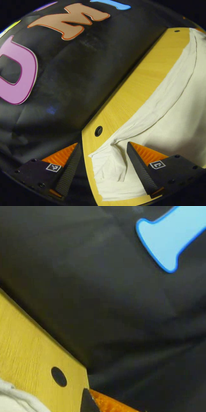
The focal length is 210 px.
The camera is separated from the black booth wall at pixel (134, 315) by 54.5 centimetres.
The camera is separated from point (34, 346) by 43.5 centimetres.
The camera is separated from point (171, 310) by 56.6 centimetres.
